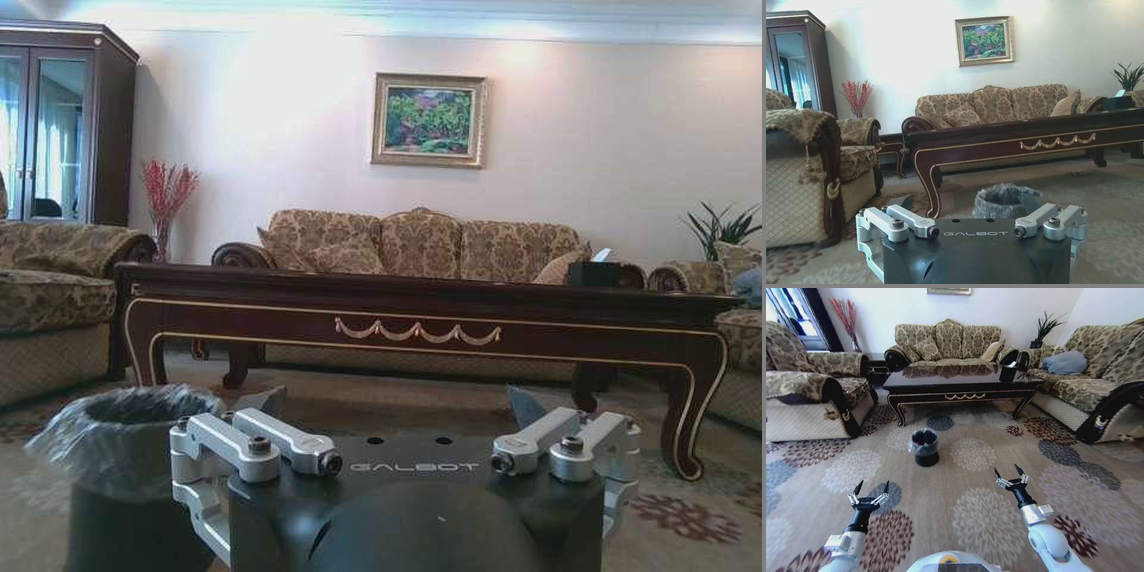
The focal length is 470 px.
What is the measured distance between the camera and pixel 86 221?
3.058m

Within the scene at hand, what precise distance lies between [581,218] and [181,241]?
2977mm

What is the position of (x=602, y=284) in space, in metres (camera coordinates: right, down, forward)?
(0.716, -0.015, 1.479)

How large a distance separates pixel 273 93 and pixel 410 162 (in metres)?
1.151

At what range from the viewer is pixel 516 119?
3414 mm

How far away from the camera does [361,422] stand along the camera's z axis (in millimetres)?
1631

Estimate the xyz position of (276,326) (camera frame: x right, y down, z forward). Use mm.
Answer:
(-289, 111, 1357)

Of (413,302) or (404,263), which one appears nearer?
(413,302)

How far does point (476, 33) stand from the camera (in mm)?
3414

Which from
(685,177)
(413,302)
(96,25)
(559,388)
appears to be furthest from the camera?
(685,177)

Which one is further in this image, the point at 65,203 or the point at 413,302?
the point at 65,203

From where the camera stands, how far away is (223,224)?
3.509 meters

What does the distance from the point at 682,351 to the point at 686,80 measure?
299.3cm

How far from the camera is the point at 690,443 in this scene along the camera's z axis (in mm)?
1306

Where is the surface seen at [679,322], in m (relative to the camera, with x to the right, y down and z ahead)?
(0.858, 0.095, 1.315)

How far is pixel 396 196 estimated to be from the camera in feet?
11.359

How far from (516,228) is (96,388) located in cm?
256.1

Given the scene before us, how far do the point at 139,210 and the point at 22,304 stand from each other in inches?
91.79

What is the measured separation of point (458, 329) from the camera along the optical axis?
133.8 cm

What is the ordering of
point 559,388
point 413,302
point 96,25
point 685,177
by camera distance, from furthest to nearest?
point 685,177, point 96,25, point 559,388, point 413,302

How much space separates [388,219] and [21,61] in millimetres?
2682

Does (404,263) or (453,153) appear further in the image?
(453,153)

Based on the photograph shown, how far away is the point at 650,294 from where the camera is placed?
1.272m
